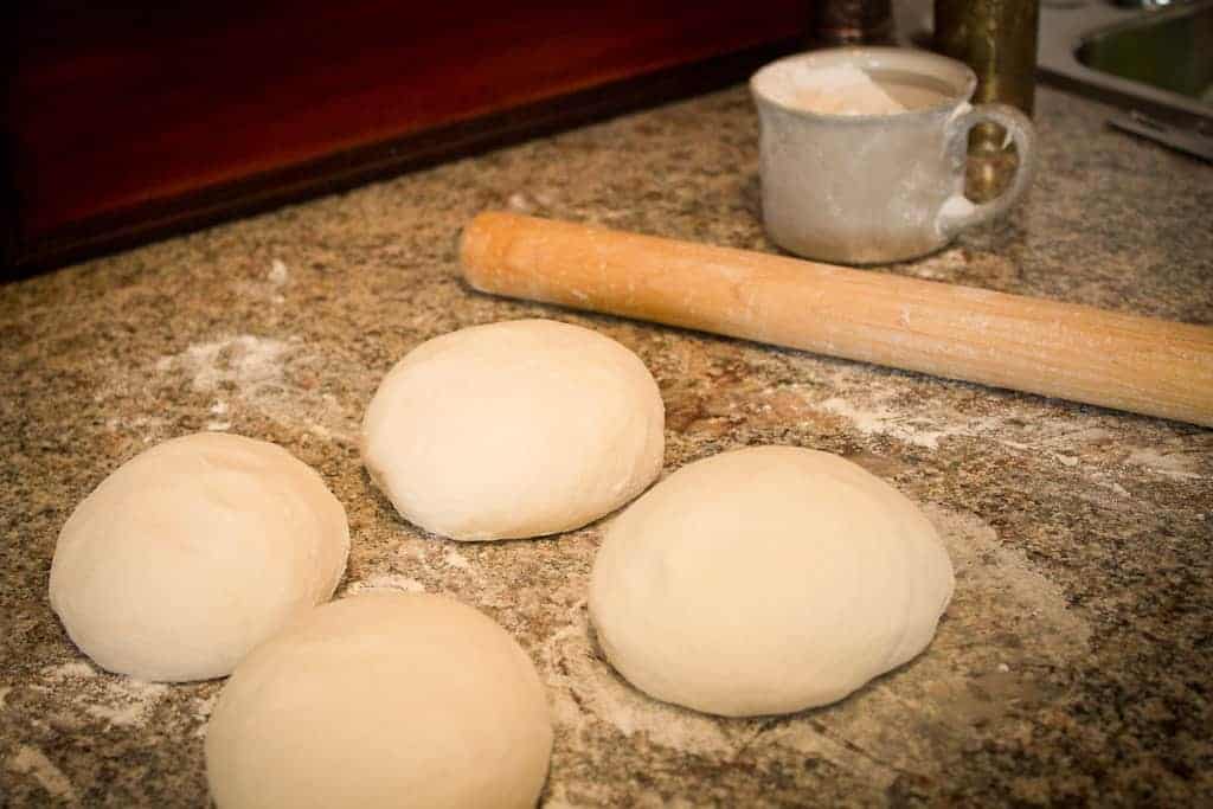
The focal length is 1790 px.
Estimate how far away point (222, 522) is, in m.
0.64
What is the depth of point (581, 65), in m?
0.94
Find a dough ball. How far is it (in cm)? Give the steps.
Pixel: (768, 582)
Edges: (590, 603), (950, 563)
Apparent span = √((950 - 590)² + (603 - 563)²) = 362 px
Actual span ≈ 12.3 cm
Distance = focal length × actual span / apparent span = 1790 × 12.3 / 362 = 60.8 cm
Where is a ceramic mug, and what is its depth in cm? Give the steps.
Pixel: (875, 156)
Edges: (762, 166), (1033, 145)
Apparent span = √((1033 - 762)² + (166 - 145)²) = 272 px
Actual span ≈ 11.9 cm
Distance = focal length × actual span / apparent span = 1790 × 11.9 / 272 = 78.3 cm
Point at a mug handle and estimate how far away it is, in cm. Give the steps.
Pixel: (958, 156)
Edges: (950, 238), (1011, 107)
Apparent span = √((1011 - 950)² + (238 - 107)²) = 145 px
Actual span ≈ 6.2 cm
Distance = focal length × actual span / apparent span = 1790 × 6.2 / 145 = 76.5 cm
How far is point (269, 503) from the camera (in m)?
0.65
